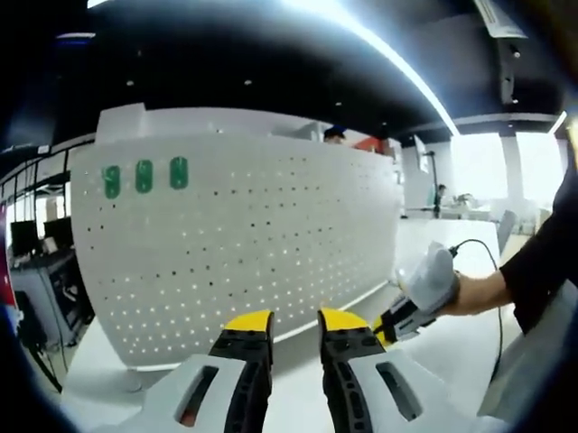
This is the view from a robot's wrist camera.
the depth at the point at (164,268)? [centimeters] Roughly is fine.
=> Estimated at 22 cm.
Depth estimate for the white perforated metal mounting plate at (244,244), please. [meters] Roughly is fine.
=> Around 0.28 m.
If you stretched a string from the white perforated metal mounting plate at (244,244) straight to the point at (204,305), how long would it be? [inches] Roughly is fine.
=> ~5 in
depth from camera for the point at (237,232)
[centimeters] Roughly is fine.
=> 27 cm or so.
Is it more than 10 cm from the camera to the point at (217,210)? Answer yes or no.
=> Yes
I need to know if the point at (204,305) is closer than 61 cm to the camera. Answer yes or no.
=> Yes
